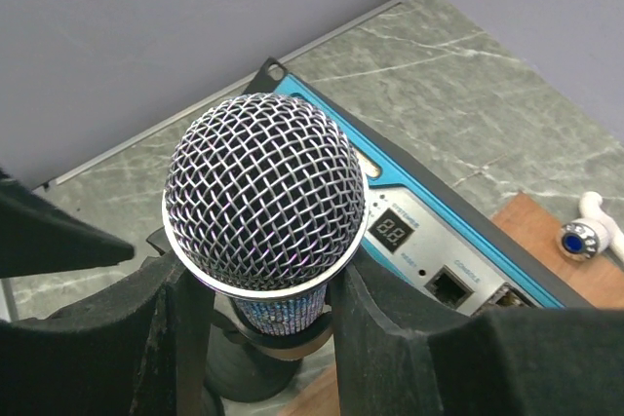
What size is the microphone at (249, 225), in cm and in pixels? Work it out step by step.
Actual size ~ 5.2 cm
Endpoints: (201, 282), (337, 124)
Size in the image = sqrt((337 - 201)**2 + (282 - 124)**2) = 208 px
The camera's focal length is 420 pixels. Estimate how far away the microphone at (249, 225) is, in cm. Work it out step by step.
Distance = focal length * actual size / size in the image = 420 * 5.2 / 208 = 10.5 cm
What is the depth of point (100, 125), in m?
0.572
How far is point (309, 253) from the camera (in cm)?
10.1
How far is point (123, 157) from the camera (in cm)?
56.6
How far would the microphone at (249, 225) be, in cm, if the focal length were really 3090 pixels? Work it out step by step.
Distance = focal length * actual size / size in the image = 3090 * 5.2 / 208 = 77.2 cm
